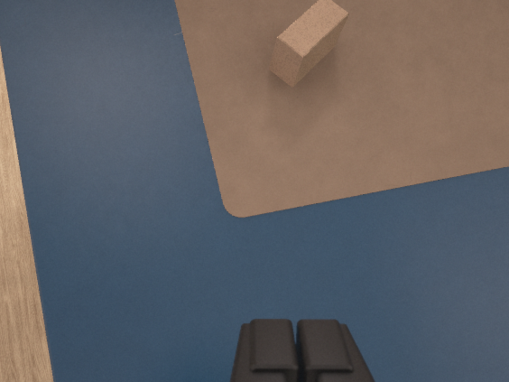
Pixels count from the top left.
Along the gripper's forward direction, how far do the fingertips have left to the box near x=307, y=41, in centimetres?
26.9 centimetres

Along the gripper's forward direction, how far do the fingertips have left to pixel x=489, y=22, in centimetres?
36.6 centimetres

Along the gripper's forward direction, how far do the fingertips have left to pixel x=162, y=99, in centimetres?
26.4 centimetres

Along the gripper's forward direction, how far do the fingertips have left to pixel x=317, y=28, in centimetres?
27.8 centimetres

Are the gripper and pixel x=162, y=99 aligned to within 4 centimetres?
no

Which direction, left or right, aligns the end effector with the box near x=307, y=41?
right

